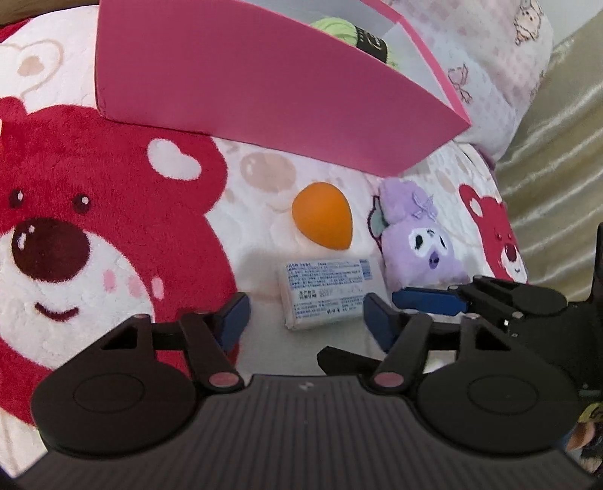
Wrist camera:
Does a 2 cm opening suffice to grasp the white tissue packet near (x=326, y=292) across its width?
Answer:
no
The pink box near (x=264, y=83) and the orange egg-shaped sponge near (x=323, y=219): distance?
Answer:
approximately 9.6 cm
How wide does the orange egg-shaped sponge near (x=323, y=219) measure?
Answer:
approximately 4.3 cm
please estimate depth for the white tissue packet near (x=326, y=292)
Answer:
approximately 17.1 cm
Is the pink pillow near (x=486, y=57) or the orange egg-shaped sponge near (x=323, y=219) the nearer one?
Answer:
the orange egg-shaped sponge
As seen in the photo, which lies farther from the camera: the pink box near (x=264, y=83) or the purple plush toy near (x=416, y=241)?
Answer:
the purple plush toy
